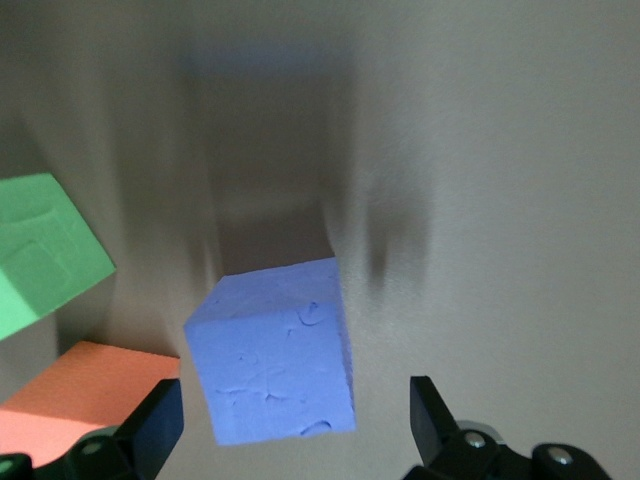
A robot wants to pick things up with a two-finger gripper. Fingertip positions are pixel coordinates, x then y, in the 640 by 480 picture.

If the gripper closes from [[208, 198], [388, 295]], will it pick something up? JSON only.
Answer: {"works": false, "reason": "slips"}

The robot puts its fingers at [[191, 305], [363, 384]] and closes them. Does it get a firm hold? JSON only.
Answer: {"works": true}

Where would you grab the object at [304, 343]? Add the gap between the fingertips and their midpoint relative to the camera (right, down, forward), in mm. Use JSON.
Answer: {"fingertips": [[189, 314], [371, 369]], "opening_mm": 90, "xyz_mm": [-19, 48, 182]}

